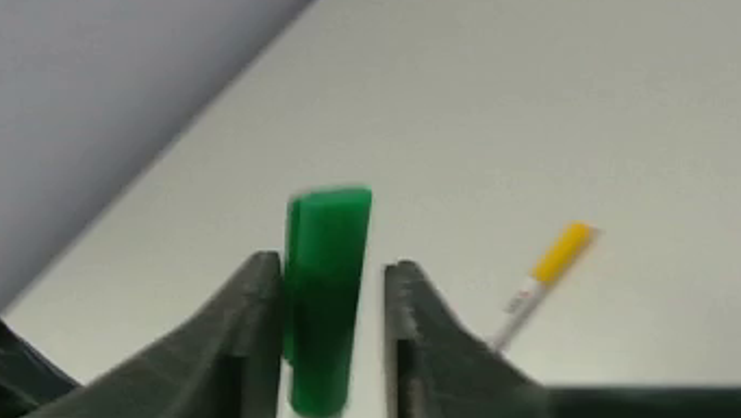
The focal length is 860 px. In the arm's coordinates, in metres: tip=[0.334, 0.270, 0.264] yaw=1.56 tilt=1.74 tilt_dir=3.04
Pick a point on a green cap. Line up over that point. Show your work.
Green cap: at (327, 220)
Spot straight below the gripper: (352, 266)
Error right in the image ≈ 0.002 m
Error up in the image ≈ -0.002 m
Image right, in the arm's axes = (cos(yaw), sin(yaw)) = (cos(1.56), sin(1.56)) = (0.011, 1.000)
Image up, in the arm's axes = (-sin(yaw), cos(yaw)) = (-1.000, 0.011)
Move = error right × image right + error up × image up = 0.002 × (0.011, 1.000) + (-0.002) × (-1.000, 0.011) = (0.002, 0.002) m
New position = tip + move = (0.334, 0.270) + (0.002, 0.002) = (0.336, 0.272) m
Distance to move = √(0.002² + 0.002²) = 0.003 m
Lined up to begin with (within 0.02 m)? 0.003 < 0.02, so yes
